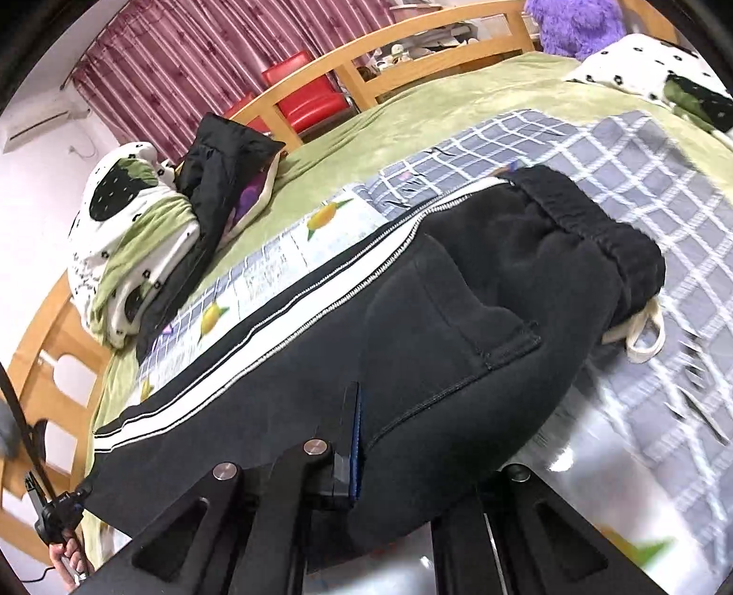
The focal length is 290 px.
* **range to point (533, 139):** 30.7 cm.
* **depth of point (325, 217):** 39.2 cm.
* **3D distance between point (357, 154) and point (298, 473):** 62.1 cm.
* **measured depth of point (357, 154):** 57.4 cm.
* **viewer distance to point (298, 473):** 6.2 cm.
